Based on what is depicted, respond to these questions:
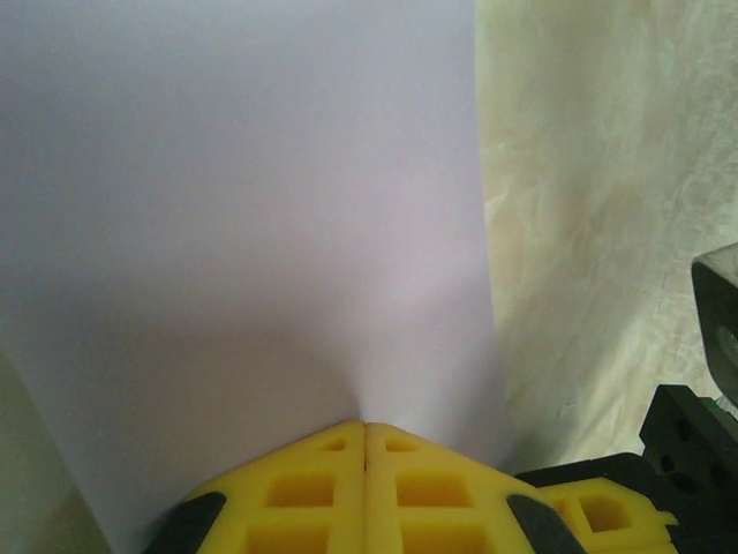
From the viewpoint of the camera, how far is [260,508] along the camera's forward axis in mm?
61

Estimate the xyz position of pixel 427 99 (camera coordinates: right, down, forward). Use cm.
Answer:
(1.3, -3.7, 9.2)

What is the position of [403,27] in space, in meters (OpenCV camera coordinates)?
(0.008, -0.047, 0.084)

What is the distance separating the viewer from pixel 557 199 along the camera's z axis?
0.456ft

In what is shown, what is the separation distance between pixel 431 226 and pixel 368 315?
25 millimetres

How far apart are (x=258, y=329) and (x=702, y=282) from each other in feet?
0.323

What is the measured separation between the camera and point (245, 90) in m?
0.066

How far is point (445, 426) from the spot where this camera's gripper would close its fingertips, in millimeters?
33

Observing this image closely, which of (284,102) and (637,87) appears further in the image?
(637,87)

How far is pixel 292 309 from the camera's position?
7.8cm

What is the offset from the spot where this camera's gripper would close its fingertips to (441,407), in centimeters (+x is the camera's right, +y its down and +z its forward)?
(1.9, -0.2, 2.2)

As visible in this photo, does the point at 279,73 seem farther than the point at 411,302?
No

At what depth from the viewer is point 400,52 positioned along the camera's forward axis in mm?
85

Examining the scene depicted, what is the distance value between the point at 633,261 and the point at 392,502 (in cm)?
18.5

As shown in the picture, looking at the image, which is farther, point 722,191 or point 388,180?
point 722,191

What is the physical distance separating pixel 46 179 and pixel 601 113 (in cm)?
15.9

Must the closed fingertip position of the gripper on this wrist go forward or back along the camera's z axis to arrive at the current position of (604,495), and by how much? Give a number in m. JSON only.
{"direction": "forward", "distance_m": 0.025}

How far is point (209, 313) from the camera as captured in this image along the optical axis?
2.67 inches

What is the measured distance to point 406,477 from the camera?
7.1 cm

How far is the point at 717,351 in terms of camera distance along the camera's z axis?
0.108 metres

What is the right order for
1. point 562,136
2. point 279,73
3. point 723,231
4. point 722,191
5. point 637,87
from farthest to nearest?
point 723,231
point 722,191
point 637,87
point 562,136
point 279,73

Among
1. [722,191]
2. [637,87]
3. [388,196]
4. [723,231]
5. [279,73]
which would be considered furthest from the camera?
[723,231]

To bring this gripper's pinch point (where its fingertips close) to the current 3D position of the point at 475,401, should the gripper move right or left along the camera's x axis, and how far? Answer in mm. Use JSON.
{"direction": "right", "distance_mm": 31}

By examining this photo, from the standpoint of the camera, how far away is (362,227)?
0.086m

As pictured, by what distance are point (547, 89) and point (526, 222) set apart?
36mm

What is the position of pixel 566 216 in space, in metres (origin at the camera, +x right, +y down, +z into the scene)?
(0.066, -0.021, 0.146)

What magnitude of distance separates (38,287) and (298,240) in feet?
0.121
